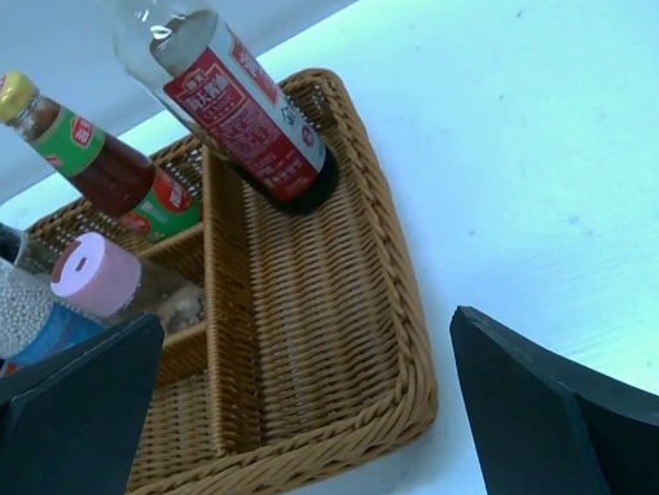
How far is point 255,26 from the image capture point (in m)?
0.585

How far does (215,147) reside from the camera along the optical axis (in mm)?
340

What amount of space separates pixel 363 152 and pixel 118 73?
41.3 cm

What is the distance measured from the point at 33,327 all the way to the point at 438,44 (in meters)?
0.387

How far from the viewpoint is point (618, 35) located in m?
0.363

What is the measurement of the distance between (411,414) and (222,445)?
10.6cm

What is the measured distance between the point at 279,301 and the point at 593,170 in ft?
0.743

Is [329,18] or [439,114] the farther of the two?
[329,18]

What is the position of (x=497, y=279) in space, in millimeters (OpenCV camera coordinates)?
(103, 20, 313)

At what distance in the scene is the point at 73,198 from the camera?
0.604 m

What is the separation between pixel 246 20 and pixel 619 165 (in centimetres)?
43.2

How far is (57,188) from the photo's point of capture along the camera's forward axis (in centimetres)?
63.7

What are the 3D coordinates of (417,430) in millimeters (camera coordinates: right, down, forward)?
(46, 97, 267)

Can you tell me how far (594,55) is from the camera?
1.191 ft

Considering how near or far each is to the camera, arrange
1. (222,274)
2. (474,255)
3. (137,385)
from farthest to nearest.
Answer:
(222,274) > (474,255) > (137,385)

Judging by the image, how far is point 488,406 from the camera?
0.380 ft

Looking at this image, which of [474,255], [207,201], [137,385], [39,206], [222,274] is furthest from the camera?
[39,206]

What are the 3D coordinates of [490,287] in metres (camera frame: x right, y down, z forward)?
(0.098, 0.024, 0.313)

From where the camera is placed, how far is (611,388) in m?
0.085

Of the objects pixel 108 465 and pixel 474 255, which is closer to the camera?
pixel 108 465

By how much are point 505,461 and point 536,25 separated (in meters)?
0.390

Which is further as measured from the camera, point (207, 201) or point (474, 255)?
point (207, 201)

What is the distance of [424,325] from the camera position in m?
0.255
